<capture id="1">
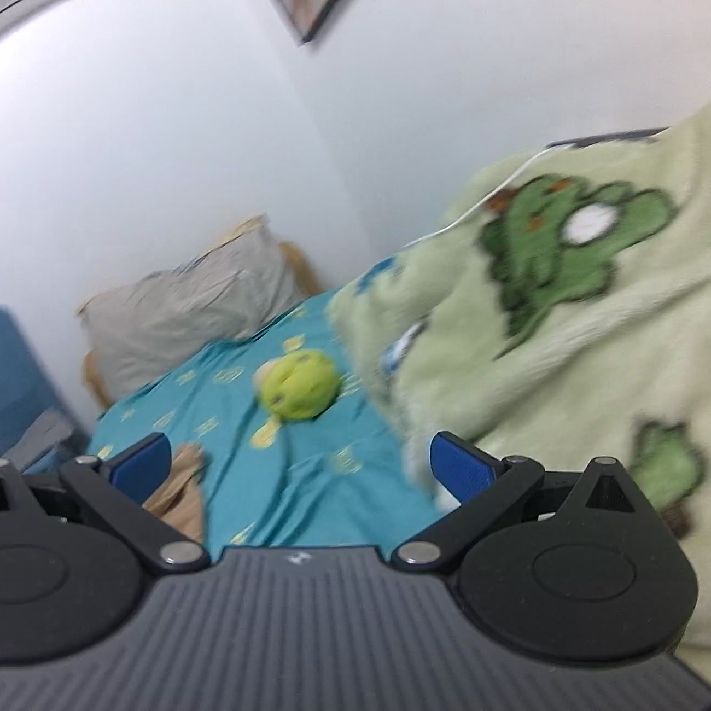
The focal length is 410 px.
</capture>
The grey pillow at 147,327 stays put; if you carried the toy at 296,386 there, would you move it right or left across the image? Left
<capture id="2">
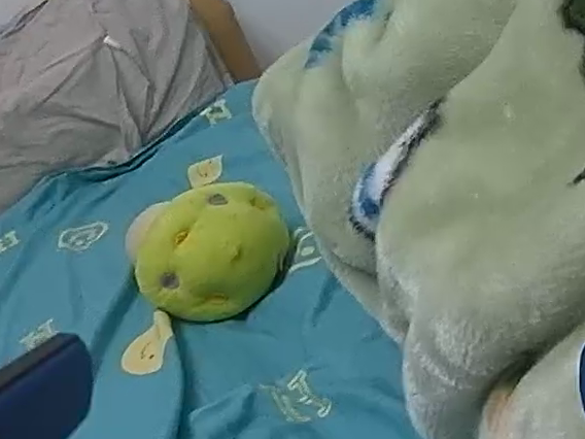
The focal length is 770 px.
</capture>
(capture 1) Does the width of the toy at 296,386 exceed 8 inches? No
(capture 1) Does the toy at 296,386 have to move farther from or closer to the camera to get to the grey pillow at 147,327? Farther
